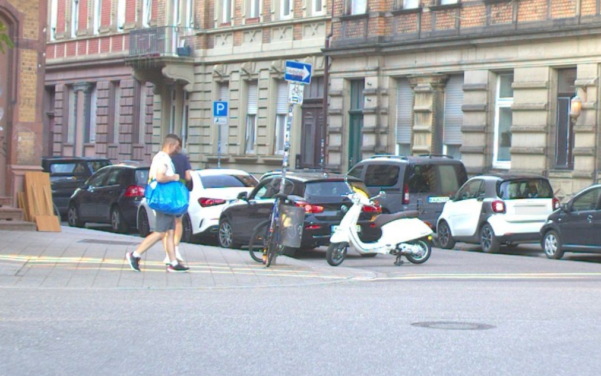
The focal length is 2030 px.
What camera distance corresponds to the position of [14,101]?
122ft

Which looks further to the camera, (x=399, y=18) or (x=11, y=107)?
(x=399, y=18)

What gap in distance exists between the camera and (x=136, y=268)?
27.1 meters

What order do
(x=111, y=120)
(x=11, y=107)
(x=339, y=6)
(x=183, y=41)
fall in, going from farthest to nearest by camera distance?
(x=111, y=120) → (x=183, y=41) → (x=339, y=6) → (x=11, y=107)

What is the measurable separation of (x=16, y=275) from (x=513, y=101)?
77.6 ft

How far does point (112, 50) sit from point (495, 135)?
2826cm

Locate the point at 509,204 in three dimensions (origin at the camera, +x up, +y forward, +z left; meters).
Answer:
(-0.31, 39.09, -4.04)

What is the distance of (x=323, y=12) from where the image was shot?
56387mm

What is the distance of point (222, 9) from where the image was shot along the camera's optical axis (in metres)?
63.2

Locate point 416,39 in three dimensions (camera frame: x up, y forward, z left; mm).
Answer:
(3692, 50928, -2910)

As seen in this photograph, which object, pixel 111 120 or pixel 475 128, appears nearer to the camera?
pixel 475 128

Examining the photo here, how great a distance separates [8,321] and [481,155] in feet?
99.9

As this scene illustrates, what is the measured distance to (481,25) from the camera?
48067mm

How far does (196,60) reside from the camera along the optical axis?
63.4 m

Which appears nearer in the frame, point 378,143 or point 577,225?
point 577,225

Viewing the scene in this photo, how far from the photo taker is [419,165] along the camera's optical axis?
42.8m

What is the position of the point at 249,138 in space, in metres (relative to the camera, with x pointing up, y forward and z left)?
(1.49, 61.16, 1.55)

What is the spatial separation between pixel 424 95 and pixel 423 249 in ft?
63.6

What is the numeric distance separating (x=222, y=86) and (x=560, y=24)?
2016 cm

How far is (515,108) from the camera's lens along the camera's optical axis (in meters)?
47.0

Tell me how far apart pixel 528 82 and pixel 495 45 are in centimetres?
117

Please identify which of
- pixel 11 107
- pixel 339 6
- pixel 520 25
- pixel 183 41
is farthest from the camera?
pixel 183 41

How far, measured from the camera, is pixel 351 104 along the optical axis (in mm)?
54335
